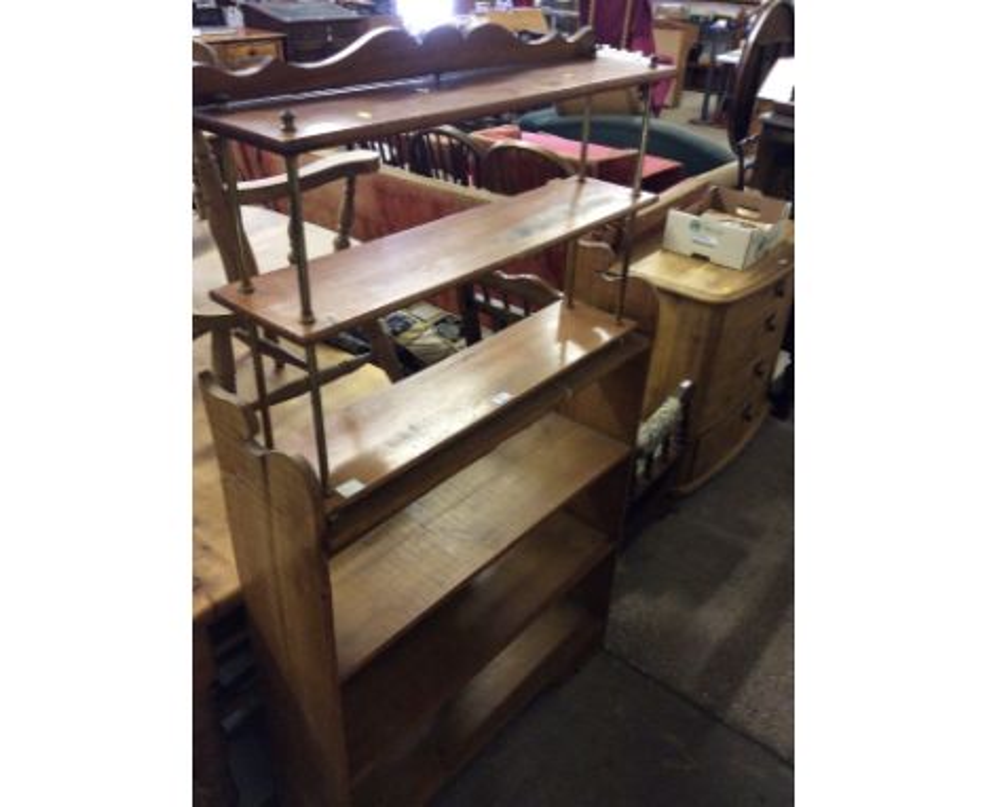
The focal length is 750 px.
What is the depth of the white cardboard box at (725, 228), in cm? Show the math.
Opposite edges: (668, 211), (784, 238)
True size ≈ 35.3 cm
Size in pixels = √((784 - 668)² + (238 - 211)²) = 119 px
Depth = focal length × true size / size in pixels = 750 × 35.3 / 119 = 222.5 cm
